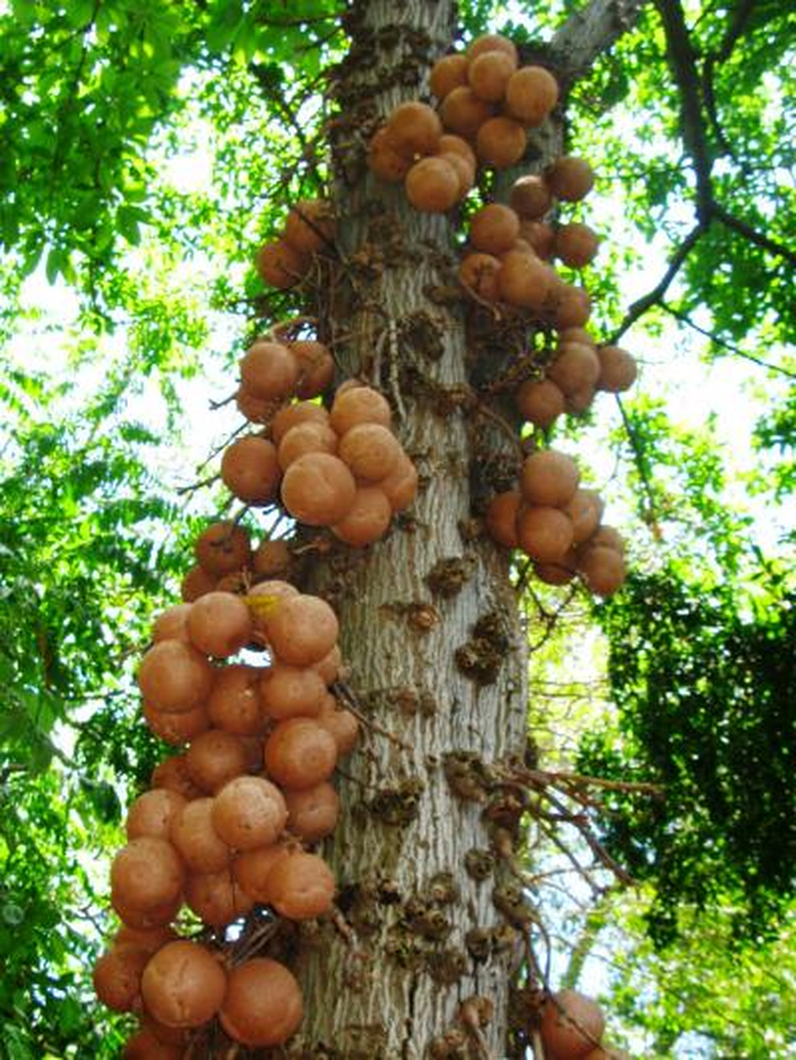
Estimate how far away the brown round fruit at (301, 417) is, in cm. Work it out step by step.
Edge pixels: (272, 433), (324, 408)
Physical span ≈ 10.9 cm
Span in pixels = √((324 - 272)² + (433 - 408)²) = 58 px
Focal length ≈ 970 px
Distance from the camera = focal length × physical span / span in pixels = 970 × 10.9 / 58 = 182.3 cm
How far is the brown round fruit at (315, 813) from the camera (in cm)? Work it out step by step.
Edge pixels: (314, 787), (314, 843)
Physical span ≈ 8.2 cm
Span in pixels = 843 - 787 = 56 px
Distance from the camera = focal length × physical span / span in pixels = 970 × 8.2 / 56 = 142.0 cm
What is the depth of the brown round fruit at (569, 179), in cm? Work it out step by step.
Edge pixels: (545, 179), (594, 179)
Physical span ≈ 12.4 cm
Span in pixels = 594 - 545 = 49 px
Distance from the camera = focal length × physical span / span in pixels = 970 × 12.4 / 49 = 245.5 cm
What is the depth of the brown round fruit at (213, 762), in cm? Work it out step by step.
Edge pixels: (189, 776), (242, 741)
Physical span ≈ 9.7 cm
Span in pixels = √((242 - 189)² + (776 - 741)²) = 64 px
Distance from the camera = focal length × physical span / span in pixels = 970 × 9.7 / 64 = 147.0 cm
